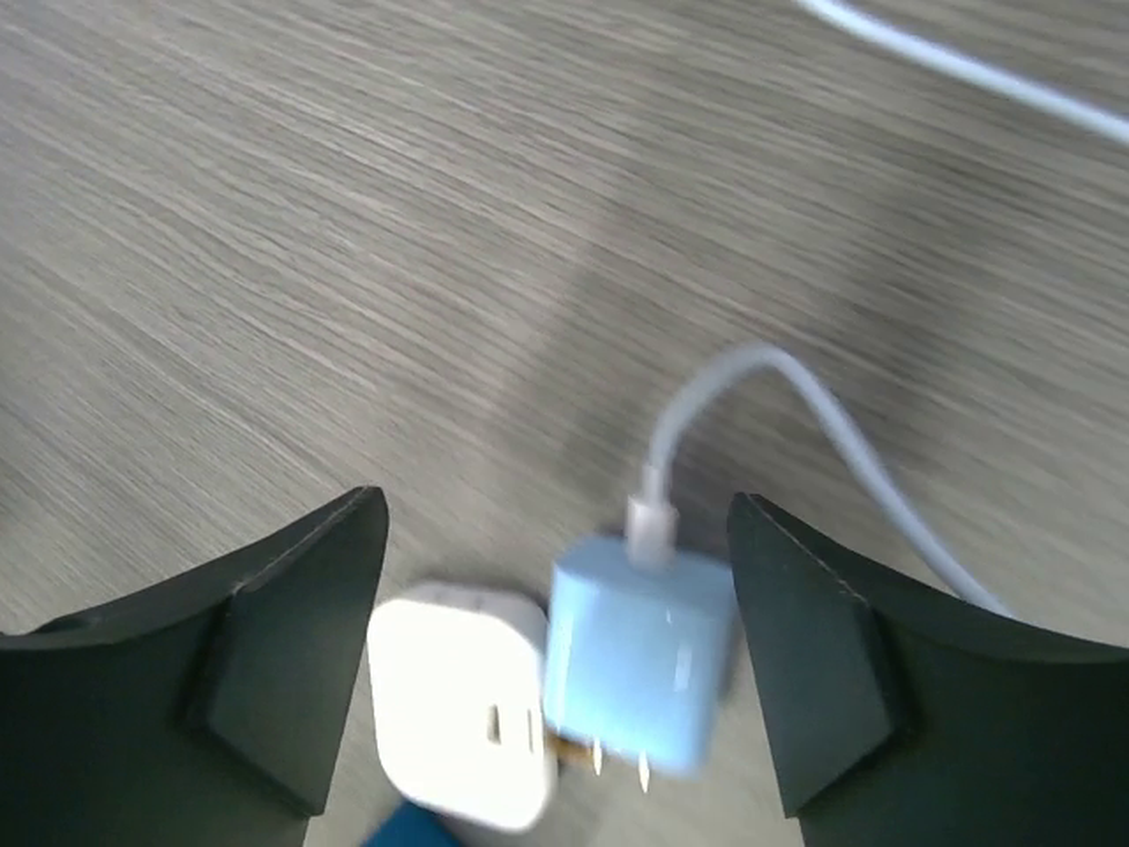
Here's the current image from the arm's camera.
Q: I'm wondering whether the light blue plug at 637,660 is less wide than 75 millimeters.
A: yes
